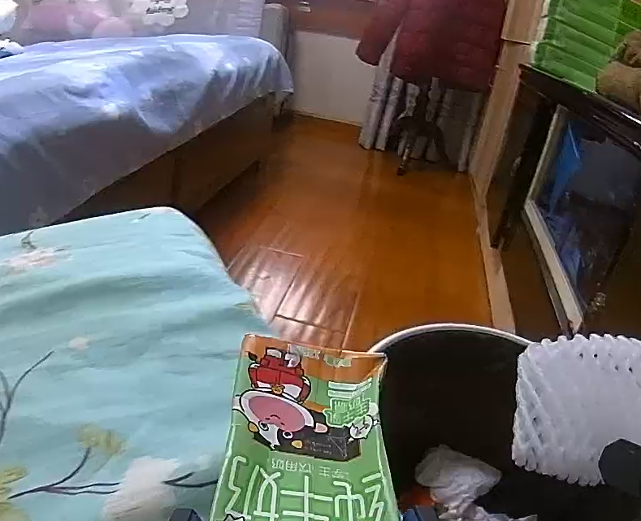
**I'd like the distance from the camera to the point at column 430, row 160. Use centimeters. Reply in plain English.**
The camera is separated from the point at column 430, row 160 by 238.4 centimeters.

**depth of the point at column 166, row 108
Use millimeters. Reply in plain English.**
From the viewpoint of this photo, the point at column 166, row 108 is 987 millimeters away.

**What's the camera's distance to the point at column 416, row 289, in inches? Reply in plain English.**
Measured from the camera, the point at column 416, row 289 is 51.4 inches away.

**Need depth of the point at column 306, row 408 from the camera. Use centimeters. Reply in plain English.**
In camera coordinates, the point at column 306, row 408 has a depth of 13.0 centimeters.

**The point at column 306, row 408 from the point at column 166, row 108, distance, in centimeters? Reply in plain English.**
The distance of the point at column 306, row 408 from the point at column 166, row 108 is about 98.4 centimeters.

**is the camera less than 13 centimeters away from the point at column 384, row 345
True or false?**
false

